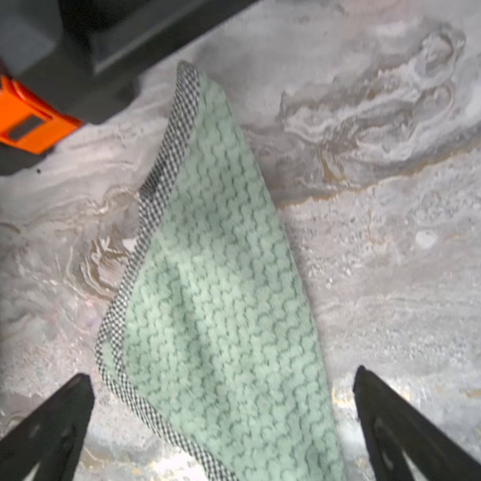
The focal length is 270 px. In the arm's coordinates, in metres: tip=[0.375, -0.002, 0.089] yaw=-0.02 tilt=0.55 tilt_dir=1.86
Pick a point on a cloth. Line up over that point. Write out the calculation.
Cloth: at (210, 361)
Spot straight below the gripper: (249, 331)
Error right in the image ≈ -0.027 m
Error up in the image ≈ -0.021 m
Image right, in the arm's axes = (cos(yaw), sin(yaw)) = (cos(-0.02), sin(-0.02)) = (1.000, -0.020)
Image up, in the arm's axes = (-sin(yaw), cos(yaw)) = (0.020, 1.000)
Move = error right × image right + error up × image up = -0.027 × (1.000, -0.020) + (-0.021) × (0.020, 1.000) = (-0.027, -0.020) m
Goal = tip + move = (0.375, -0.002) + (-0.027, -0.020) = (0.348, -0.022) m
Distance to move = √((-0.027)² + (-0.020)²) = 0.034 m
Lined up already (within 0.02 m)? 0.034 ≥ 0.02, so no
